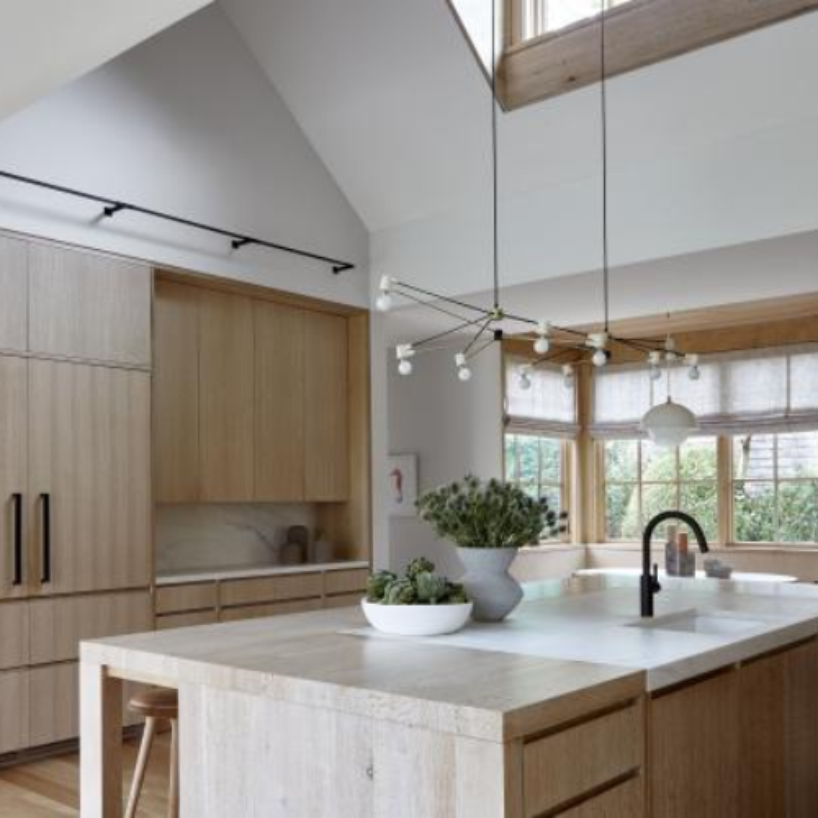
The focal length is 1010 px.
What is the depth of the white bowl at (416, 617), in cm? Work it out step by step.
Edge pixels: (363, 614), (471, 618)
Physical size ≈ 26.2 cm
Apparent size = √((471 - 363)² + (618 - 614)²) = 108 px
Depth = focal length · physical size / apparent size = 1010 · 26.2 / 108 = 245.0 cm
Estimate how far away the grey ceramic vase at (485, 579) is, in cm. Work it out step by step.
Edge pixels: (489, 547), (489, 622)
Physical size ≈ 19.9 cm
Apparent size = 622 - 547 = 75 px
Depth = focal length · physical size / apparent size = 1010 · 19.9 / 75 = 268.0 cm
